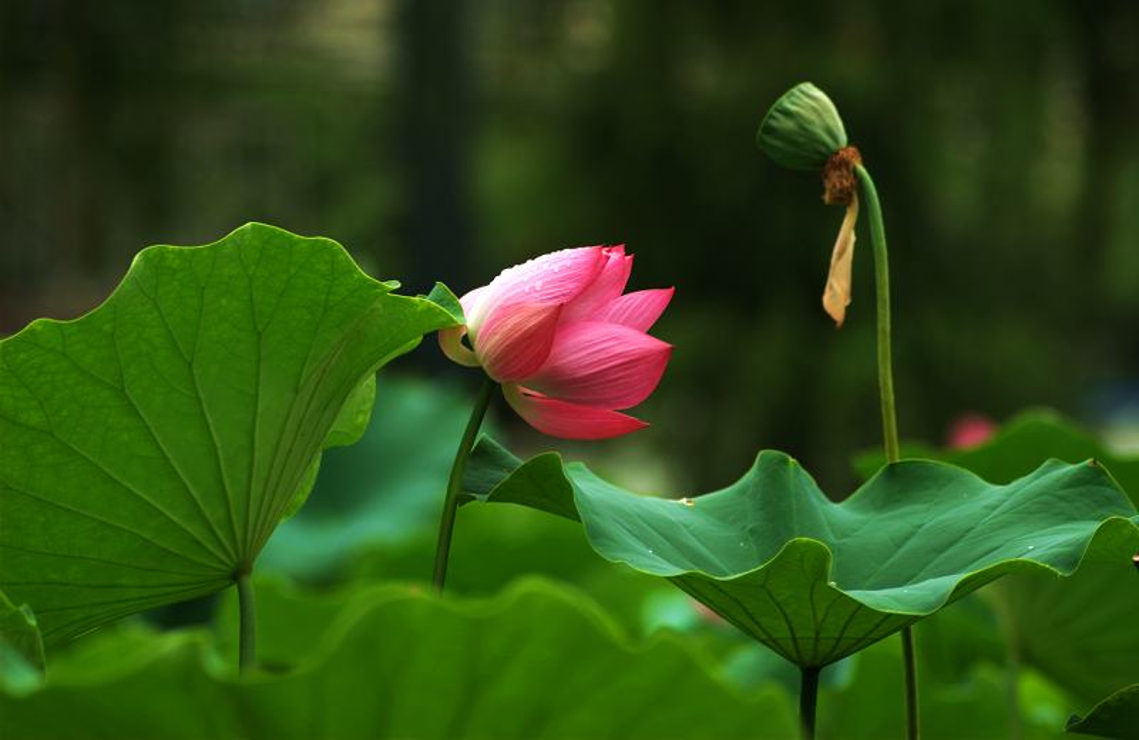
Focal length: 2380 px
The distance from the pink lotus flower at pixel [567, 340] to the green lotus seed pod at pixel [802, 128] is 0.24 metres.
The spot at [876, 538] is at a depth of 1.79 metres.
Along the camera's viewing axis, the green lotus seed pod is 1.72 metres out.
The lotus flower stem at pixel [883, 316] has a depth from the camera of 1.70 metres.
